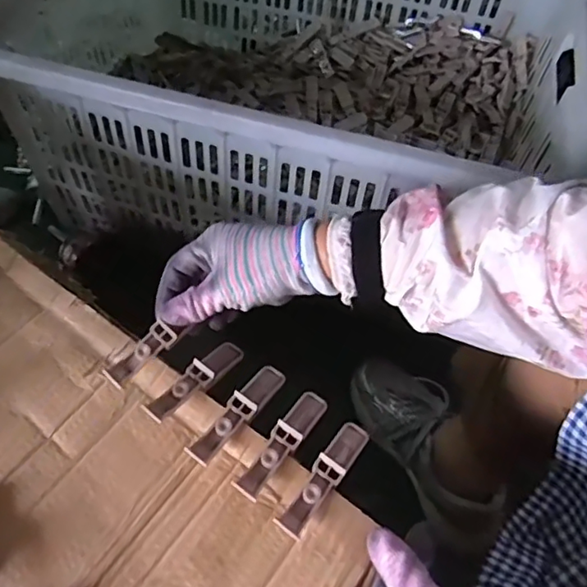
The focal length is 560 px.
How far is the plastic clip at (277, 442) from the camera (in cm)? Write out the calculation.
Edge pixels: (318, 396), (241, 493)
True size: about 9.1 cm
Size in the image = sqrt((318 - 241)^2 + (493 - 396)^2) = 124 px
Distance = focal length * true size / size in the image = 560 * 9.1 / 124 = 41.1 cm
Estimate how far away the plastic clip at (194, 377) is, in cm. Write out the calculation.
Edge pixels: (152, 417), (234, 345)
True size: about 8.6 cm
Size in the image = sqrt((234 - 152)^2 + (417 - 345)^2) = 109 px
Distance = focal length * true size / size in the image = 560 * 8.6 / 109 = 44.2 cm
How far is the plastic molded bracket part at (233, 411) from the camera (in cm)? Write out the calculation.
Edge pixels: (191, 457), (278, 370)
True size: about 9.3 cm
Size in the image = sqrt((278 - 191)^2 + (457 - 370)^2) = 123 px
Distance = focal length * true size / size in the image = 560 * 9.3 / 123 = 42.3 cm
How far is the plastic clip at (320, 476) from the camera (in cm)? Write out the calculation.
Edge pixels: (359, 427), (283, 531)
True size: about 9.1 cm
Size in the image = sqrt((359 - 283)^2 + (531 - 427)^2) = 129 px
Distance = focal length * true size / size in the image = 560 * 9.1 / 129 = 39.5 cm
